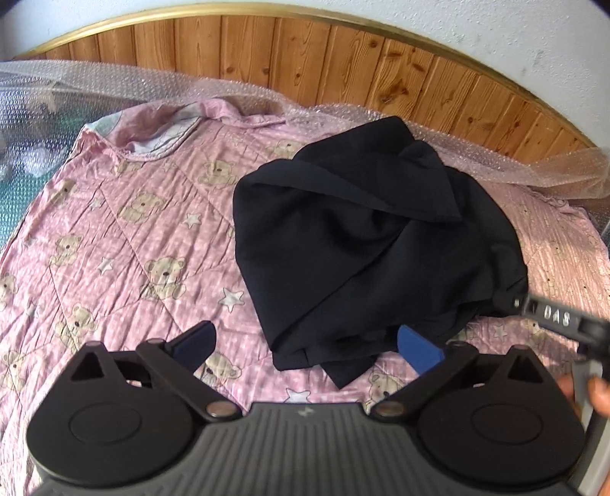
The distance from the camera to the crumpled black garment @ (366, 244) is 10.5 in.
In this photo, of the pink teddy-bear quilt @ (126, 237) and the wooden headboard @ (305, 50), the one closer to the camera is the pink teddy-bear quilt.
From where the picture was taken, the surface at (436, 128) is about 18.3 in away.
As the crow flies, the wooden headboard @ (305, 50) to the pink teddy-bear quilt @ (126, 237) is 15.3 in.
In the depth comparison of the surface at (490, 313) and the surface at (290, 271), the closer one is the surface at (290, 271).
